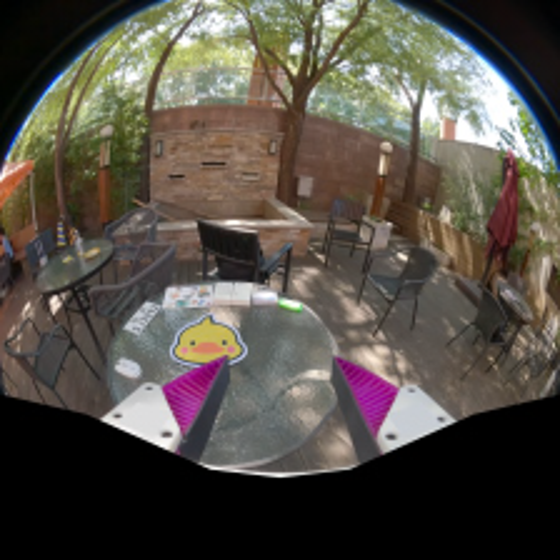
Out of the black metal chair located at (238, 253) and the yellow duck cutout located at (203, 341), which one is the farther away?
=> black metal chair
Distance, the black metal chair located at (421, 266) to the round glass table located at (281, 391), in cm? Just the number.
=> 179.2
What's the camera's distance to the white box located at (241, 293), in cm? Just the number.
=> 87.9
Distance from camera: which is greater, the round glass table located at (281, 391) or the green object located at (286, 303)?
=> green object
